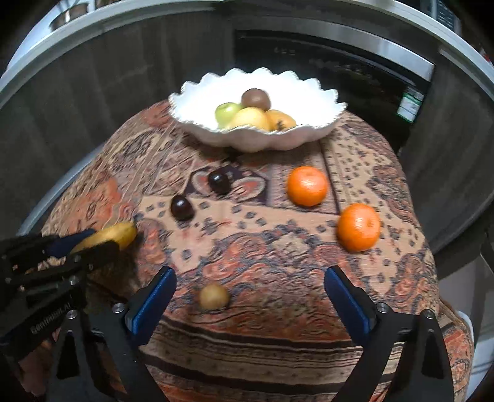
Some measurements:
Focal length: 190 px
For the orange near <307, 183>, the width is 4.4 centimeters.
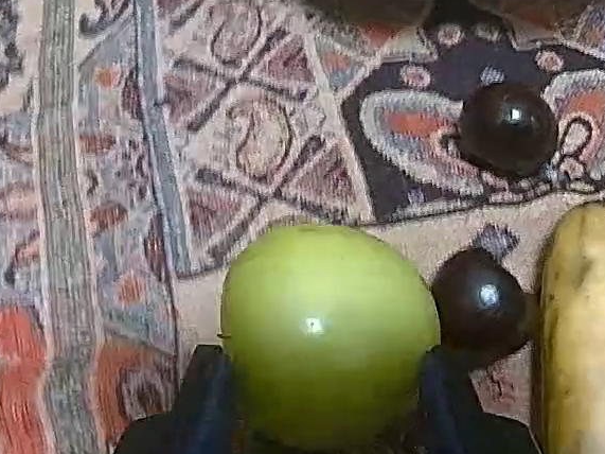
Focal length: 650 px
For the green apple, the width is 4.2 centimeters.
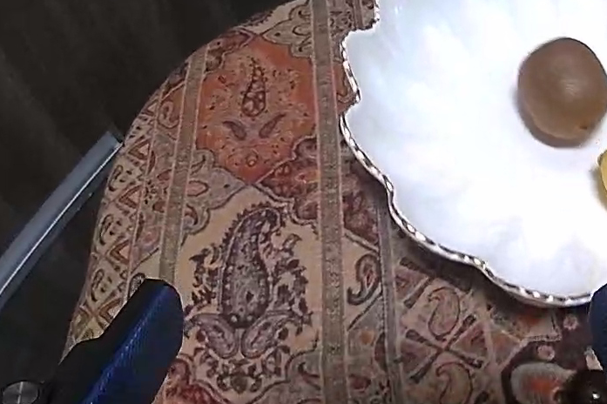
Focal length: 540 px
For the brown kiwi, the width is 5.9 centimeters.
